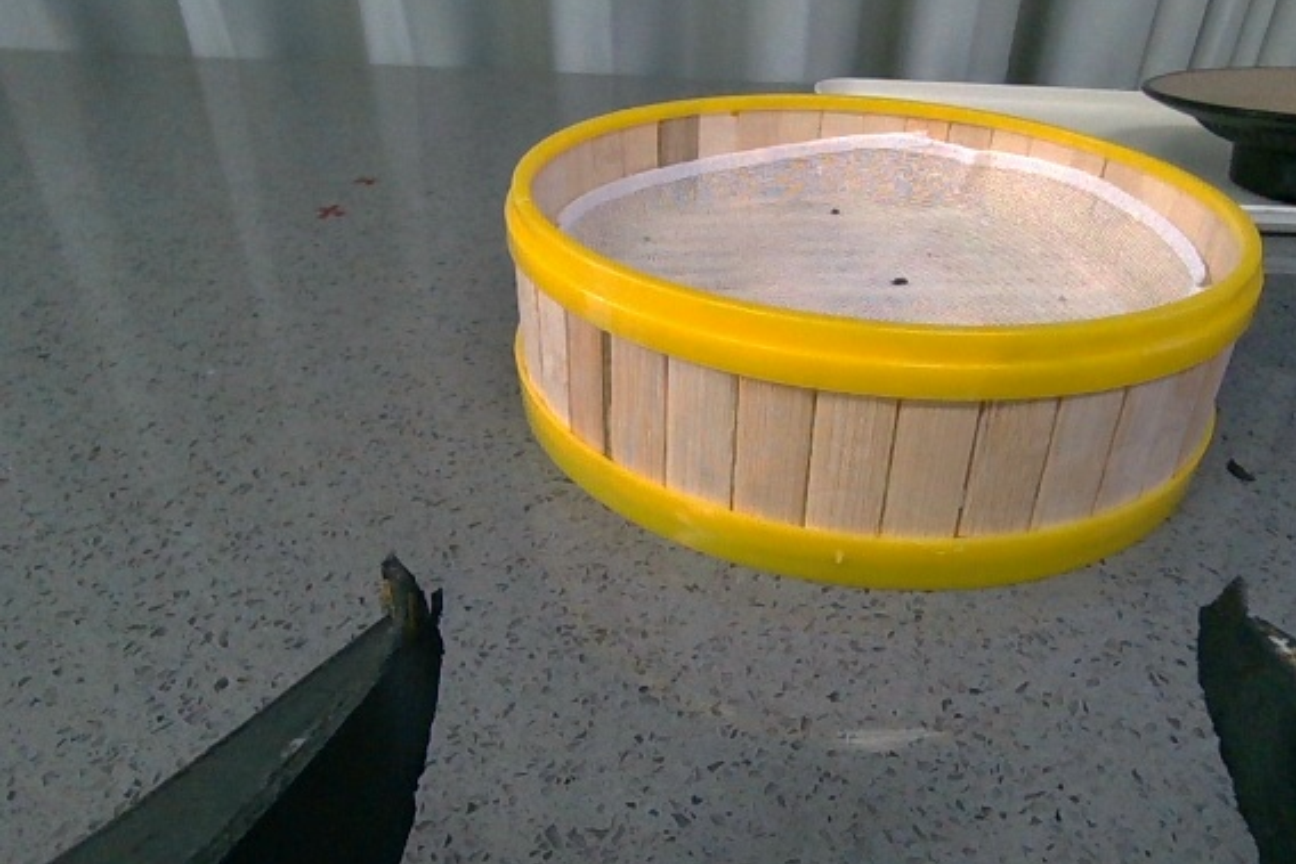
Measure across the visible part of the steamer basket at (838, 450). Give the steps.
Physical span ≈ 17.9 cm
Edges: (518, 300), (1218, 383)
Apparent span = √((1218 − 518)² + (383 − 300)²) = 705 px
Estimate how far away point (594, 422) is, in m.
0.229
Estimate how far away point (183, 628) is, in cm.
19.5
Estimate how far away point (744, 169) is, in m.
0.368
